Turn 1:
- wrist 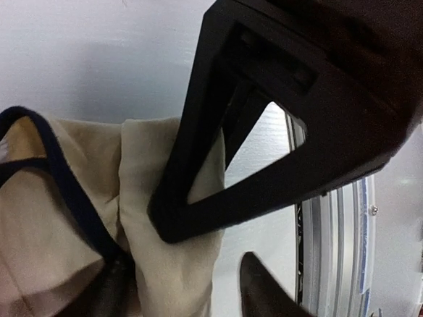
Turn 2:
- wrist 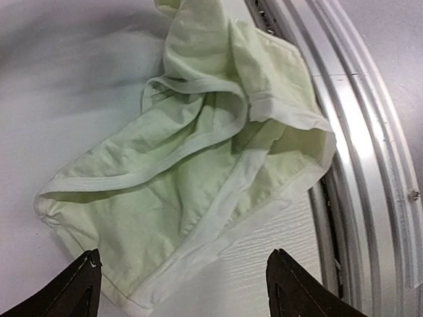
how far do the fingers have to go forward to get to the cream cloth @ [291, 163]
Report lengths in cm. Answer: Roughly 8.3cm.
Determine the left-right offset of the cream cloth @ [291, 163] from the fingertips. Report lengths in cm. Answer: 7.8cm right.
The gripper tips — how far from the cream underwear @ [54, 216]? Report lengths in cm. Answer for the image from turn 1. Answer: Roughly 5.5cm.
